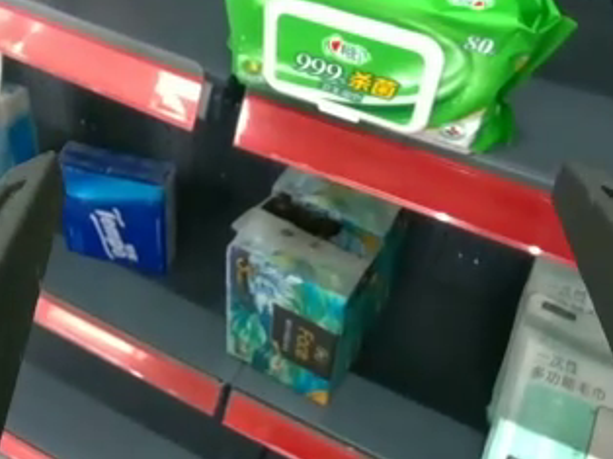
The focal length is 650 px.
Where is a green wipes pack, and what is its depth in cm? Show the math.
Position in the image: (393, 32)
Opposite edges: (226, 1), (532, 73)
Size in pixels = √((532 − 226)² + (73 − 1)²) = 314 px
Actual size ≈ 19.3 cm
Distance from the camera = focal length × actual size / size in pixels = 650 × 19.3 / 314 = 40.0 cm
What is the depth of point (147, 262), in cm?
85.9
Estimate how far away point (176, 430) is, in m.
1.083
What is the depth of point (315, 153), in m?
0.448
